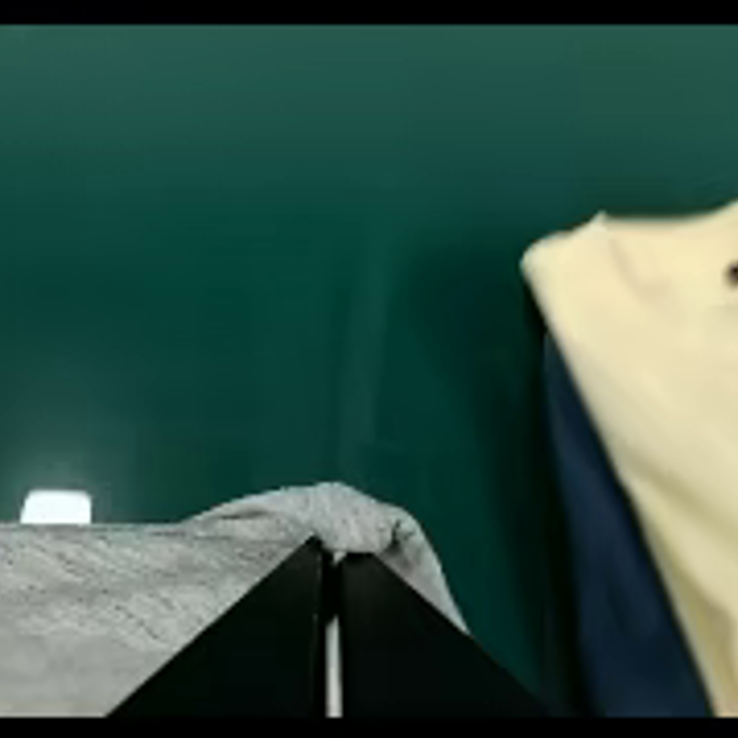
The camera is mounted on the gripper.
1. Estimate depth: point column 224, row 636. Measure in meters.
Approximately 0.120m.
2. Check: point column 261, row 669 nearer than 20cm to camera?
yep
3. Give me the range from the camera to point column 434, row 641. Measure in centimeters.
I'd estimate 12.0cm.
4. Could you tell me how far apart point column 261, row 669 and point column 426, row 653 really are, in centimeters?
Around 2.1cm.
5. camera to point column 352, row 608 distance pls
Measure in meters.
Its depth is about 0.133m.
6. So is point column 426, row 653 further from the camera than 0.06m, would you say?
yep
